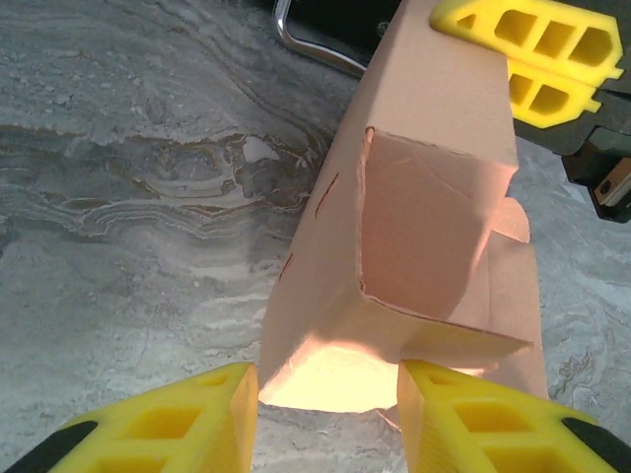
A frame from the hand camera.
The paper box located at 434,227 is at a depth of 99 mm.
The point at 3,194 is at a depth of 150 mm.
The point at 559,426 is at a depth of 60 mm.
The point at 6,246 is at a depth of 143 mm.
